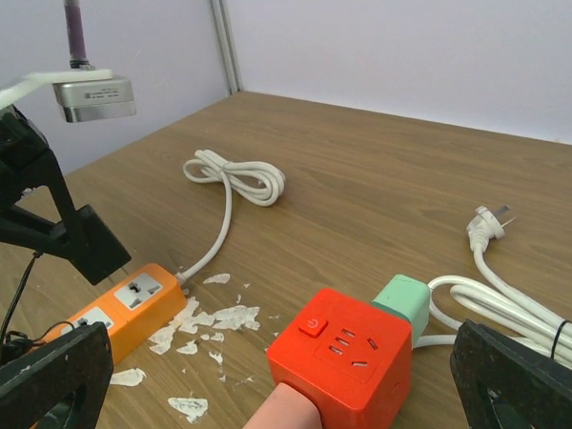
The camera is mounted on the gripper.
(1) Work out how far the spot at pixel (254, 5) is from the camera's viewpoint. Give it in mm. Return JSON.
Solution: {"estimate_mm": 739}
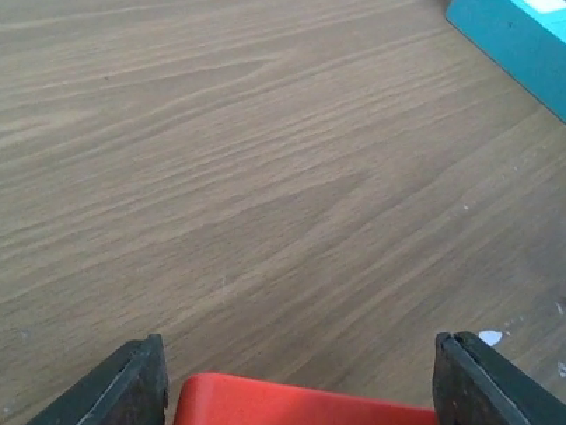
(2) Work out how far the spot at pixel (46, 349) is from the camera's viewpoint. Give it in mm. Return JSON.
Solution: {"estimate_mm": 150}
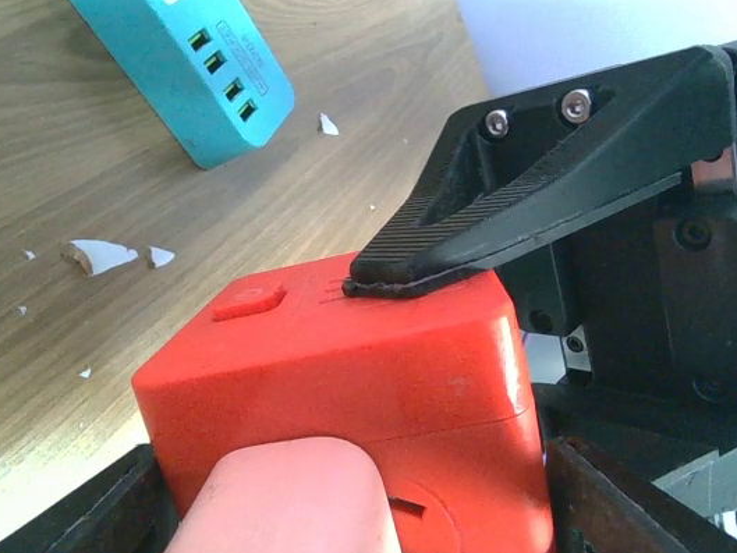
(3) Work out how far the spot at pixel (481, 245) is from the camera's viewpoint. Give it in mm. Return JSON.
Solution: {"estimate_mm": 90}
